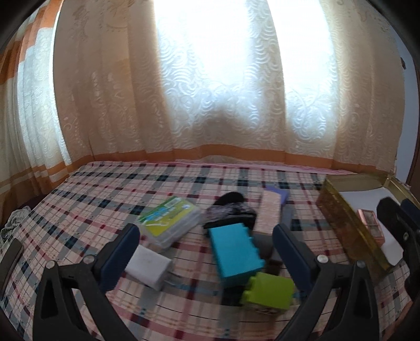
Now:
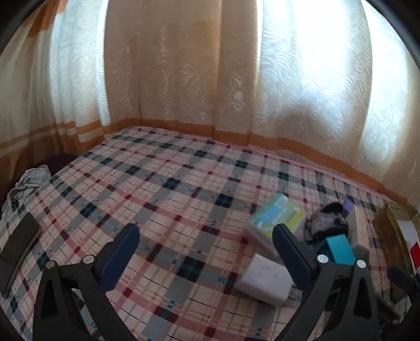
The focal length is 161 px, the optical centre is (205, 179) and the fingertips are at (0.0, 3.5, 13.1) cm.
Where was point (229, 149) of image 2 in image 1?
[156, 167]
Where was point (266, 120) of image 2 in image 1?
[181, 134]
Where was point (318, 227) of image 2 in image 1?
[207, 219]
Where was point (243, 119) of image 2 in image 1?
[163, 138]
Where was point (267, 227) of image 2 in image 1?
[150, 224]
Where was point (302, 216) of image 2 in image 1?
[190, 211]
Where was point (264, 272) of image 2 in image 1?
[140, 259]
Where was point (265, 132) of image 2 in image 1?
[183, 144]
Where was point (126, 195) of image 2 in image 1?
[74, 216]
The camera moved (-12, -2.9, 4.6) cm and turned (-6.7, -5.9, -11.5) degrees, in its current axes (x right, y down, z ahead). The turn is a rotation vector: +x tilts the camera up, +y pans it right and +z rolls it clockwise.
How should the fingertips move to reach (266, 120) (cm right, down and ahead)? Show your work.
Same point in image 1: (181, 134)
Lens distortion: too large to triangulate
Estimated depth ≈ 30.3 cm
Right of the camera ≈ 12.9 cm
Down from the camera ≈ -12.4 cm
From the fingertips = (right, down, depth) - fingertips = (12.9, -12.4, 30.3) - (0.0, 3.5, 13.1) = (12.9, -15.9, 17.2) cm
Would closing now pinch that exact spot? no
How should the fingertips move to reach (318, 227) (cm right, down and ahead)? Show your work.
Same point in image 1: (207, 219)
Lens distortion: too large to triangulate
Estimated depth ≈ 15.1 cm
Right of the camera ≈ 13.5 cm
Down from the camera ≈ 5.7 cm
From the fingertips = (right, down, depth) - fingertips = (13.5, 5.7, 15.1) - (0.0, 3.5, 13.1) = (13.5, 2.2, 2.0) cm
Would closing now pinch that exact spot? no
